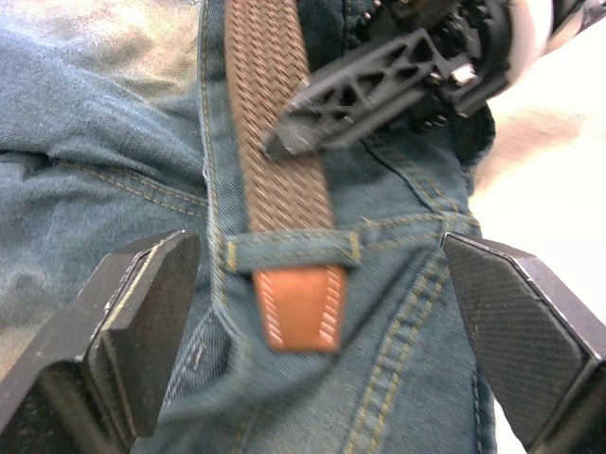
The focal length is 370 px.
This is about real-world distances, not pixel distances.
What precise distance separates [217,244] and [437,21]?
0.110m

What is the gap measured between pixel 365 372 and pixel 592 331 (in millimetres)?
89

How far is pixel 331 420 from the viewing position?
0.131 metres

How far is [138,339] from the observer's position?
0.066 metres

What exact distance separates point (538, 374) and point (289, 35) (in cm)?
13.3

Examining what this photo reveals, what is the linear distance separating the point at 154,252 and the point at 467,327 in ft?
0.250

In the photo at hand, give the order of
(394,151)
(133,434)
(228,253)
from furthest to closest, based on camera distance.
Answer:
(394,151)
(228,253)
(133,434)

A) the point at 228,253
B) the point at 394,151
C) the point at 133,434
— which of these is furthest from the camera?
the point at 394,151

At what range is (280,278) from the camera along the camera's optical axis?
0.122m

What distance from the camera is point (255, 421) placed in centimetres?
12.7

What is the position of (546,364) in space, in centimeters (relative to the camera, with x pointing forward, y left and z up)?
(6.5, -4.3, -2.5)

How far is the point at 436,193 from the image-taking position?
0.554ft

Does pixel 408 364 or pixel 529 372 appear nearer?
pixel 529 372

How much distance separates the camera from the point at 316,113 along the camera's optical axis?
0.132 m

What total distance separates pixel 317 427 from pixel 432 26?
14.8 cm

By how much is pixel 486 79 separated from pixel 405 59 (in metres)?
0.037

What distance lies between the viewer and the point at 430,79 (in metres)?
0.141

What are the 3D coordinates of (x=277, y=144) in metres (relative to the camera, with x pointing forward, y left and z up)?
(0.131, 0.009, 0.028)

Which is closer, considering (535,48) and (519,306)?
(519,306)

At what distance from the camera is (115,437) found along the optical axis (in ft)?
0.211

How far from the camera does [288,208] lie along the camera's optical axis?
0.129m

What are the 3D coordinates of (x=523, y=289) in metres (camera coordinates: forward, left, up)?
(0.071, -0.042, -0.013)

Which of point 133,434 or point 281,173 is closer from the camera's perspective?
point 133,434
